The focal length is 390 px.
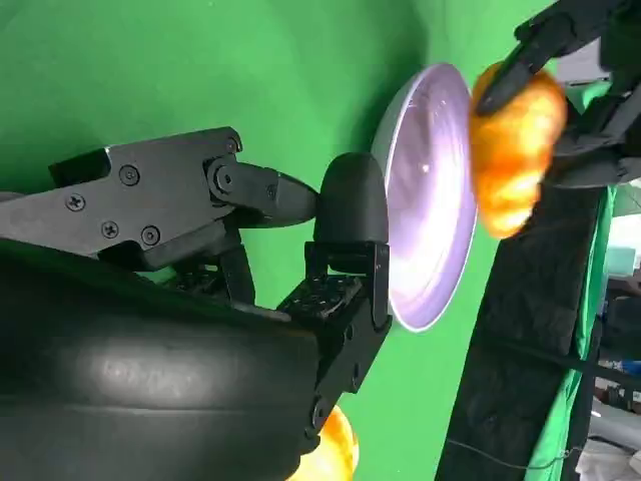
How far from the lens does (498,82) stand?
7.54 inches

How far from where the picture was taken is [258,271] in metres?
0.18

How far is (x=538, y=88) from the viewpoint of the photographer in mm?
191

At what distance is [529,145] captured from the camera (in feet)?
0.64

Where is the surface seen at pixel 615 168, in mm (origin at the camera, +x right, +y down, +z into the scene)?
(159, -41, 209)

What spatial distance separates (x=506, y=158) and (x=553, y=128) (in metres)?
0.03

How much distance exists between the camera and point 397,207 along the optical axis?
255mm

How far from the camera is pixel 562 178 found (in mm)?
219

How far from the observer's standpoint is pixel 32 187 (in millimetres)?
110

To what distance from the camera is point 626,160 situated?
0.672 feet

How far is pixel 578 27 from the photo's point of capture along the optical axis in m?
0.18

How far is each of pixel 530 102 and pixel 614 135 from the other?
0.05m

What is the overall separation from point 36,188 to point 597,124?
0.24 meters

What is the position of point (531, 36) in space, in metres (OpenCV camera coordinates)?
(0.102, -0.101, 0.188)

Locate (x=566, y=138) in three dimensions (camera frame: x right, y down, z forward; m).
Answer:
(0.128, -0.055, 0.203)
